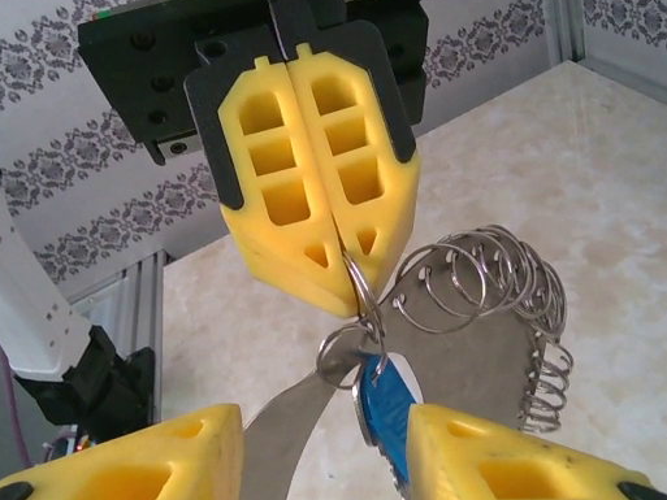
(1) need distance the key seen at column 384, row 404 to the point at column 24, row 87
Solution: Roughly 0.710 m
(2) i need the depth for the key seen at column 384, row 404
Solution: Roughly 0.133 m
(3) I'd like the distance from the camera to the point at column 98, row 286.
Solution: Roughly 0.831 m
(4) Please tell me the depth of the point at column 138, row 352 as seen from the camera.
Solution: Roughly 0.669 m
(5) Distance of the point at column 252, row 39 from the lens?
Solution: Roughly 0.133 m
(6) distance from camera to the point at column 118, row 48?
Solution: Roughly 0.133 m
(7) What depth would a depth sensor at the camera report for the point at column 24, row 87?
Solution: Roughly 0.649 m
